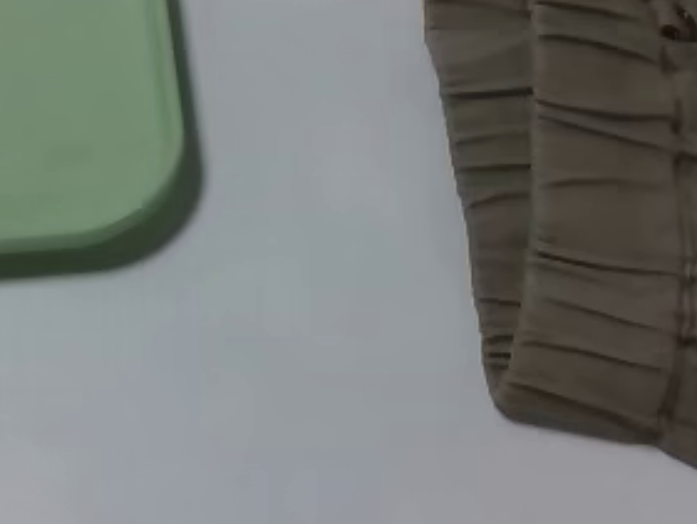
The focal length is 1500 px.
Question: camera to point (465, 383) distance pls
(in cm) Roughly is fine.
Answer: around 42 centimeters

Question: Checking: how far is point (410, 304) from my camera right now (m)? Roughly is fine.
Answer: around 0.43 meters

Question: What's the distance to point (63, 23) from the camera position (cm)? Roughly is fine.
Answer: around 44 centimeters

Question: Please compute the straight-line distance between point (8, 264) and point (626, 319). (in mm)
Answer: around 167 millimeters

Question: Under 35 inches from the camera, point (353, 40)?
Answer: yes

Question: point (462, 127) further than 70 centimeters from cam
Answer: no

